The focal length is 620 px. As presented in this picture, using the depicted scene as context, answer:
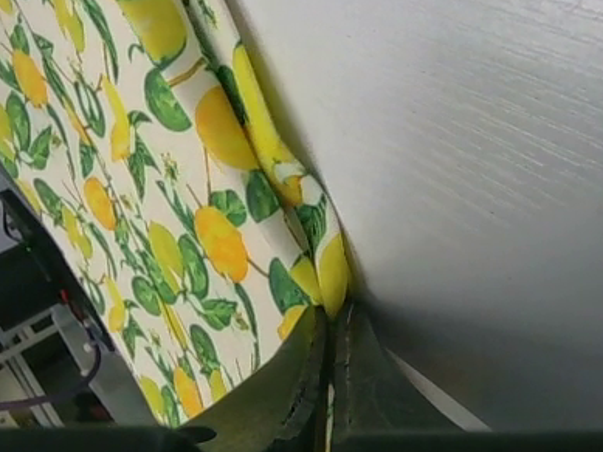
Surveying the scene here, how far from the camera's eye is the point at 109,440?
32 millimetres

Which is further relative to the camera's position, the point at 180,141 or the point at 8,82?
the point at 8,82

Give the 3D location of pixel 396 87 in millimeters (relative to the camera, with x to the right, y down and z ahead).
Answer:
(15, -22, 96)

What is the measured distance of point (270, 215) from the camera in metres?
0.138

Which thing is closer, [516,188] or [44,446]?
[44,446]

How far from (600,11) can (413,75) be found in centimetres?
3.2

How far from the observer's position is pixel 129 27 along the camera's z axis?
138 millimetres

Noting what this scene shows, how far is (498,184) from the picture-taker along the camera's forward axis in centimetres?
8.8

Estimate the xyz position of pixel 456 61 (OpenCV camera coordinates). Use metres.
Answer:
(0.022, -0.023, 0.084)

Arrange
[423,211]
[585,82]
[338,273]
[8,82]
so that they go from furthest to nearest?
[8,82]
[338,273]
[423,211]
[585,82]

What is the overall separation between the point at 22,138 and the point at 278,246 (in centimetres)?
17.4

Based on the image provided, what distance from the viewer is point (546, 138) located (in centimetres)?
7.7

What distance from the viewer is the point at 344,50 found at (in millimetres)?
103

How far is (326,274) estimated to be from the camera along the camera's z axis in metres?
0.133

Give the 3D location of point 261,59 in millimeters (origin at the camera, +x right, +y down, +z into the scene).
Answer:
(-8, -33, 124)

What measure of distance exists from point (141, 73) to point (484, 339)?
0.099m

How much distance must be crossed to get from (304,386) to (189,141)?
0.242ft

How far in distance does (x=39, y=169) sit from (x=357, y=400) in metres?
0.224

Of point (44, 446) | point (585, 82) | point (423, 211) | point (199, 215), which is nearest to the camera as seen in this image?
point (44, 446)

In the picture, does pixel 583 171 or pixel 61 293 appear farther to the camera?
pixel 61 293

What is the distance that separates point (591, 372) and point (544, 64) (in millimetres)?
48

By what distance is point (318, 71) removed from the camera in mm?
111

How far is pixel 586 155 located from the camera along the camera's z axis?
0.241ft
